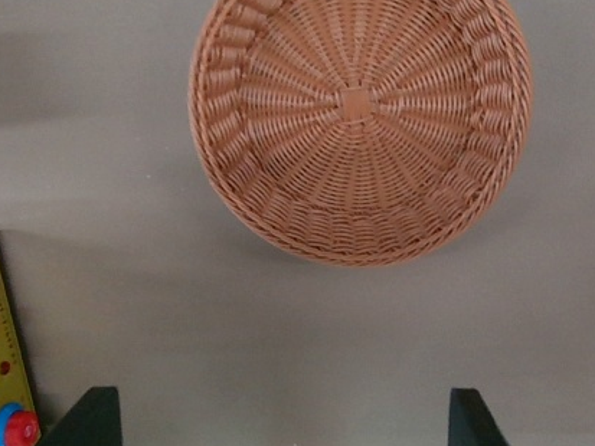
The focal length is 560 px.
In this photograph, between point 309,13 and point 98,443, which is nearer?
point 98,443

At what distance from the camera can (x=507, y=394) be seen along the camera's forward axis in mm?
619

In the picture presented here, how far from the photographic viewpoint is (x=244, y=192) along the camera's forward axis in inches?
20.48

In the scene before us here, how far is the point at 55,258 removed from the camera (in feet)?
1.997

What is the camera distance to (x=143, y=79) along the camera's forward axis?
21.17 inches

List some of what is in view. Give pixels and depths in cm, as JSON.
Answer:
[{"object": "bare basket", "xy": [360, 89], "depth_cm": 51.0}]

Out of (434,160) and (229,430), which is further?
(229,430)

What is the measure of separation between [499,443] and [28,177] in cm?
56.9

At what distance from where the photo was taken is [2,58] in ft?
1.781

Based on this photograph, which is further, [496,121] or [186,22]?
[186,22]

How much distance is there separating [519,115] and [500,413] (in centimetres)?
35.5

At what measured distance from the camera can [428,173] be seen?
52.9 centimetres

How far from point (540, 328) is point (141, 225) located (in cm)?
43.8

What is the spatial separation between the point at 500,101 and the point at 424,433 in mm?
393

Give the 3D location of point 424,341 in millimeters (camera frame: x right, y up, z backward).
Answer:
(139, -130, -605)

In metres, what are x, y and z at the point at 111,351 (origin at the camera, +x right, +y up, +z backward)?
(-0.208, -0.145, -0.642)

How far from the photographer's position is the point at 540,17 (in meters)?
0.487

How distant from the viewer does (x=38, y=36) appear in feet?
1.749
